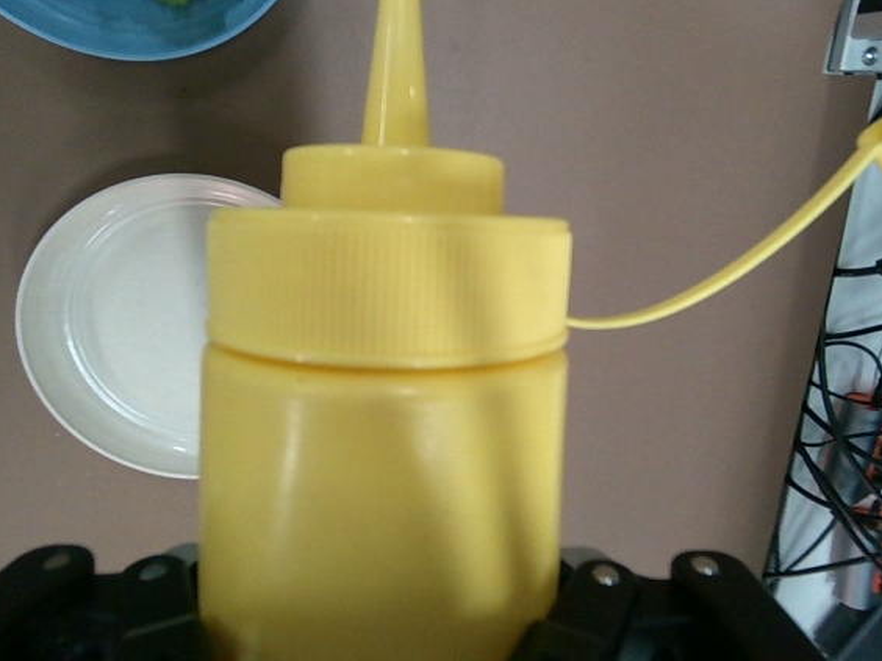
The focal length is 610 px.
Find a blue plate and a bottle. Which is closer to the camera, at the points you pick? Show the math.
Blue plate: pixel (100, 16), depth ≈ 31.5 cm
Bottle: pixel (382, 419), depth ≈ 7.8 cm
Compare the depths: 7.8 < 31.5
Closer: bottle
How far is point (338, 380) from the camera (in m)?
0.079
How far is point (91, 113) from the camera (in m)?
0.336
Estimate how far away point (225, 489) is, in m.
0.088
